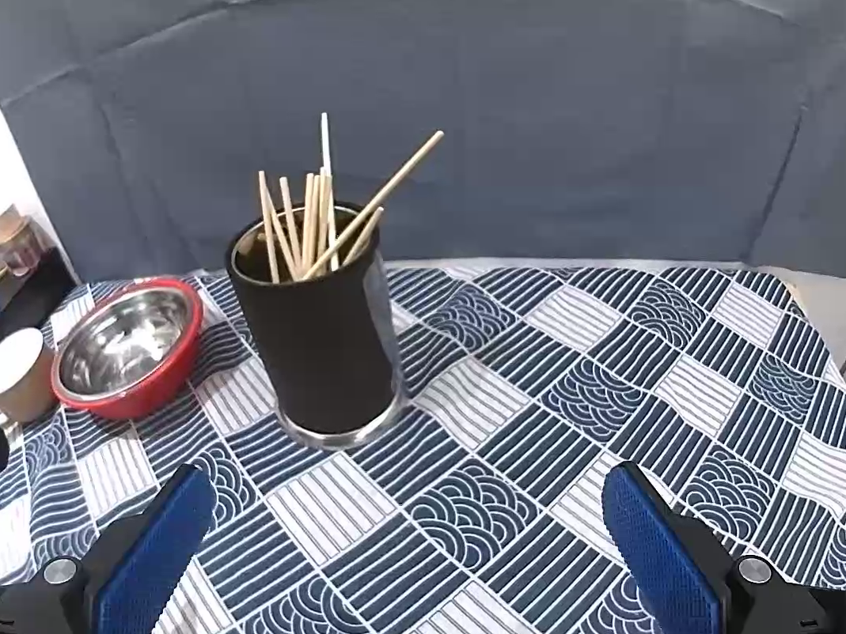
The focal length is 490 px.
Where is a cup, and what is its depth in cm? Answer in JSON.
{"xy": [324, 339], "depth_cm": 32.0}
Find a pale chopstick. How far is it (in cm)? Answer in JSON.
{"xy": [369, 211], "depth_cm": 33.0}
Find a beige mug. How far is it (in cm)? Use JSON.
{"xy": [13, 379], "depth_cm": 38.8}
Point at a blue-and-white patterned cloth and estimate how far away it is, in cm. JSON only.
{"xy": [408, 628], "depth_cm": 27.5}
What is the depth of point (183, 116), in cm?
44.1
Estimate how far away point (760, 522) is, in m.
0.280
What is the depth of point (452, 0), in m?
0.344
